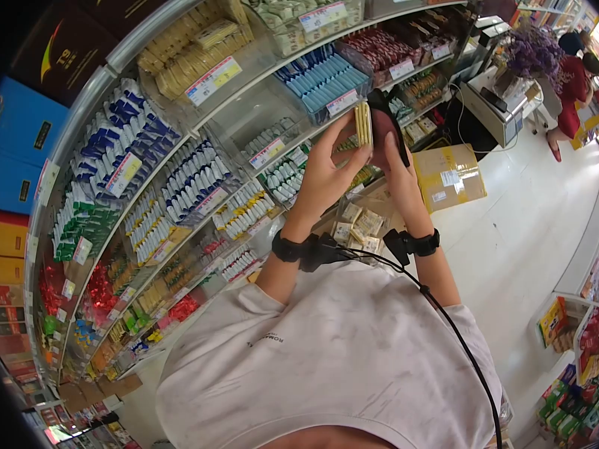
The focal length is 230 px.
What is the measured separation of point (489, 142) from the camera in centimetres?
83.4

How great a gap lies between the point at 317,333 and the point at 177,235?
593mm

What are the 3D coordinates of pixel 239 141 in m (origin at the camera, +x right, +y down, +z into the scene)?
(-0.259, -0.348, 0.908)

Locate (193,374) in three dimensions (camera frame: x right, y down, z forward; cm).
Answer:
(-10.9, 14.6, 17.4)

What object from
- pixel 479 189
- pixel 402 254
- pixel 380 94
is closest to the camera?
pixel 380 94

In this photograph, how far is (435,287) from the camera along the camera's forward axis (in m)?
0.359

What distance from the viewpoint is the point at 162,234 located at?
0.646 metres

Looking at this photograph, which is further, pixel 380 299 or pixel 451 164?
pixel 451 164

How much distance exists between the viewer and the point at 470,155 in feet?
3.003

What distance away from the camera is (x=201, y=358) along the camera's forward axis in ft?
0.659

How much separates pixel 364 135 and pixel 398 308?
0.277 meters

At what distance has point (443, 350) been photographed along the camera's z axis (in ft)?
0.738

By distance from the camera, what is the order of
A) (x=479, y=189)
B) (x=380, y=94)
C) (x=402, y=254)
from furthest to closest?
(x=479, y=189) → (x=402, y=254) → (x=380, y=94)

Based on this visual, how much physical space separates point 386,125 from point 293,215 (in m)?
0.187

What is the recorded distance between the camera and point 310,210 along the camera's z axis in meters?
0.315

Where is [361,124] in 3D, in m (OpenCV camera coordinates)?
(0.084, -0.141, 0.294)

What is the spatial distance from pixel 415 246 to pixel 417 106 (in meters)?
0.834

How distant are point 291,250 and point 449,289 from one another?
0.971 ft

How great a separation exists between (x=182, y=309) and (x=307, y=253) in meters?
1.198

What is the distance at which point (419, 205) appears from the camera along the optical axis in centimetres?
31.3

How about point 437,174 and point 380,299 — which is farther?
point 437,174

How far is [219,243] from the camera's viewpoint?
1.187 metres

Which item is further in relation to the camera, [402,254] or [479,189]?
[479,189]
